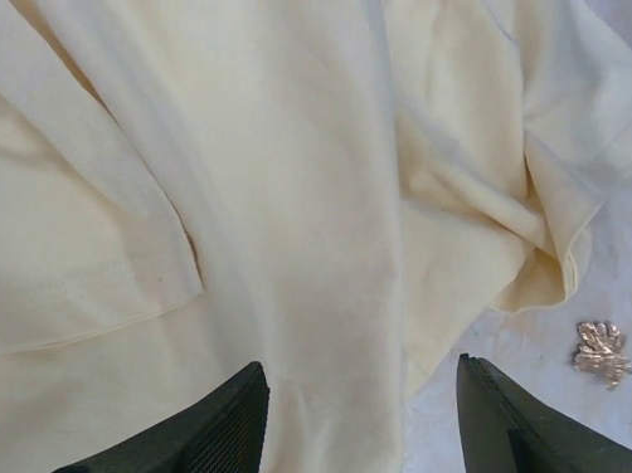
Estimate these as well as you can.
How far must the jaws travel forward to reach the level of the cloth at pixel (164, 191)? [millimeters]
About 76mm.
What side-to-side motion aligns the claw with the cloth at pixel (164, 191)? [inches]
Left 2.9in.
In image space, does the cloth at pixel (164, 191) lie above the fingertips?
Yes.
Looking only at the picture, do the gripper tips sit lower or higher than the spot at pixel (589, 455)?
Higher.
